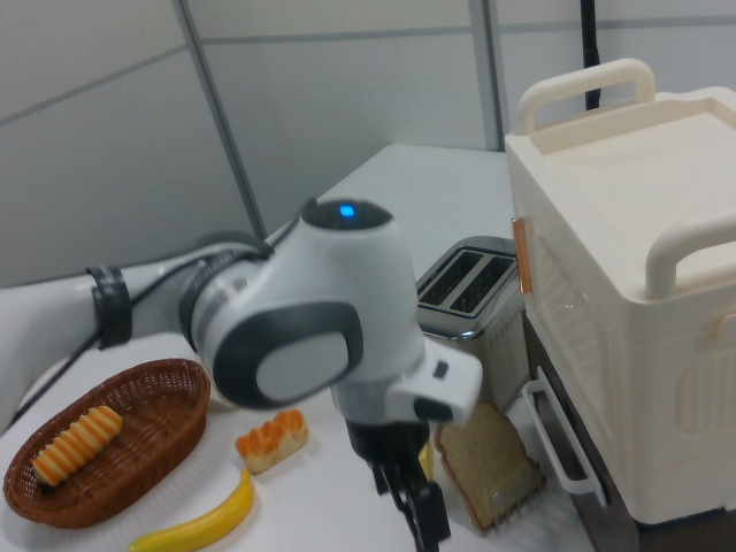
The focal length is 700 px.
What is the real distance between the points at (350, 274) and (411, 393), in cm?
12.0
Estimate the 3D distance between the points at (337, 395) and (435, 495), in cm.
12.3
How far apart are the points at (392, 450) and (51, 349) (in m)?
0.29
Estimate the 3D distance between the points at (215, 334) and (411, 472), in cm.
23.6
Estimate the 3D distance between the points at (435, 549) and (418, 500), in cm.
8.7
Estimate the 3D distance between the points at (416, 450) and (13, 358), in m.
0.33
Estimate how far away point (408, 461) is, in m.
0.61
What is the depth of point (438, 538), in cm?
61.9
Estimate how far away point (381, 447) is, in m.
0.60
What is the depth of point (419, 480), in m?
0.61
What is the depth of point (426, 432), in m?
0.62
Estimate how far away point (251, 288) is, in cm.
50.9
